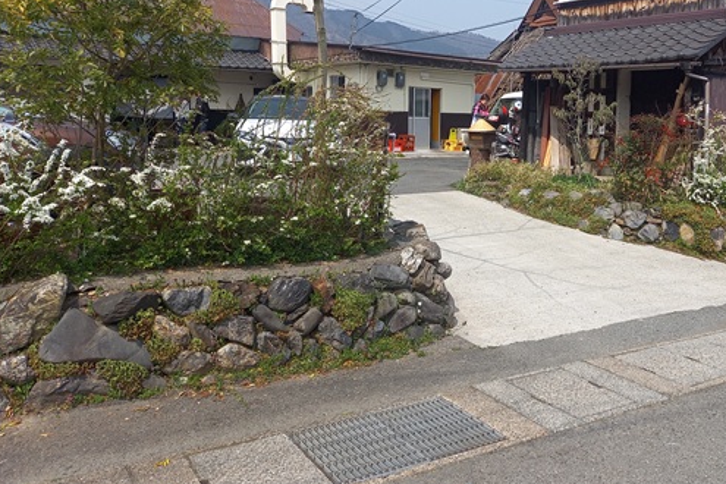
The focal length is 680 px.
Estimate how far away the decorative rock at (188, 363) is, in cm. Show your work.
Edges: (166, 366), (211, 366)
Real size ≈ 27.7 cm
Size in the image = 211 − 166 = 45 px
Distance from the camera = focal length × real size ÷ size in the image = 680 × 27.7 ÷ 45 = 418.6 cm
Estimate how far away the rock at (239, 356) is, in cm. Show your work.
Edges: (213, 355), (259, 355)
Real size ≈ 29.1 cm
Size in the image = 259 − 213 = 46 px
Distance from the camera = focal length × real size ÷ size in the image = 680 × 29.1 ÷ 46 = 430.2 cm
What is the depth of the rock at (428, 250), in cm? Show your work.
Edges: (419, 241), (439, 260)
Real size ≈ 22.0 cm
Size in the image = √((439 − 419)² + (260 − 241)²) = 28 px
Distance from the camera = focal length × real size ÷ size in the image = 680 × 22.0 ÷ 28 = 534.3 cm
